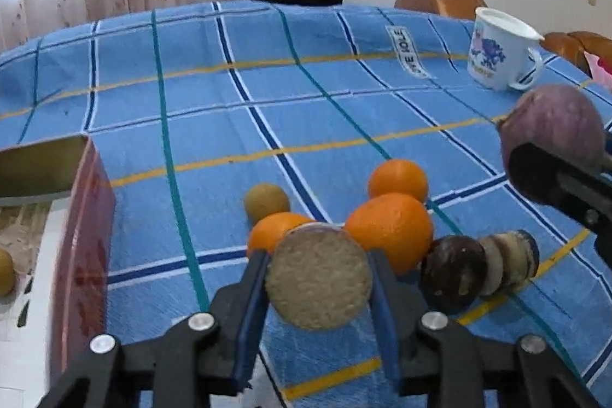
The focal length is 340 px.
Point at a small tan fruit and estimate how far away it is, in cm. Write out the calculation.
Position in the image: (265, 202)
Endpoints: (244, 209), (285, 193)
Size in pixels = sqrt((285 - 244)**2 + (209 - 193)**2) = 44 px
True size ~ 2.5 cm
Distance = focal length * true size / size in pixels = 340 * 2.5 / 44 = 19.3 cm
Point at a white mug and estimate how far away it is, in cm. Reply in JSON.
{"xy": [500, 57], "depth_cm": 37.8}
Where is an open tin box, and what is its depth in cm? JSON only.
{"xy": [82, 238], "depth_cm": 12.5}
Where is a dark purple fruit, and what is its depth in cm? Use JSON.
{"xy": [454, 273], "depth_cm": 14.5}
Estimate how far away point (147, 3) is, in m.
1.27
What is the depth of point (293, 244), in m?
0.10
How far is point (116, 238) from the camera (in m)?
0.17
